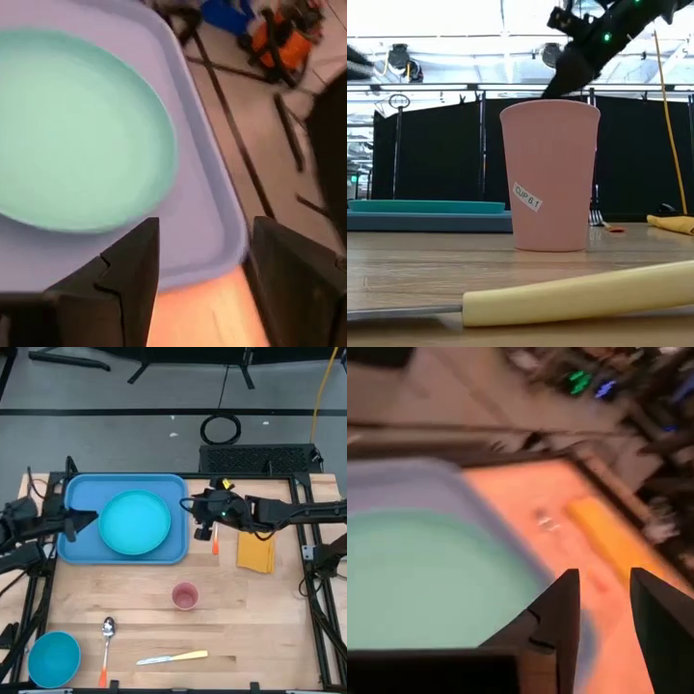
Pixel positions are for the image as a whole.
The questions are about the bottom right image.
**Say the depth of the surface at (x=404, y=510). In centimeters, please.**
About 40.6 cm.

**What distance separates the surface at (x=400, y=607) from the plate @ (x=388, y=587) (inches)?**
roughly 0.9 in

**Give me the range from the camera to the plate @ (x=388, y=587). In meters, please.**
Around 0.319 m.

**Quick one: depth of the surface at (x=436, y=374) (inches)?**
122.8 in or so.

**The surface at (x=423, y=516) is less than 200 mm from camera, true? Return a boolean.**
false

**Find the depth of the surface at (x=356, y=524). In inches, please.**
13.8 in.

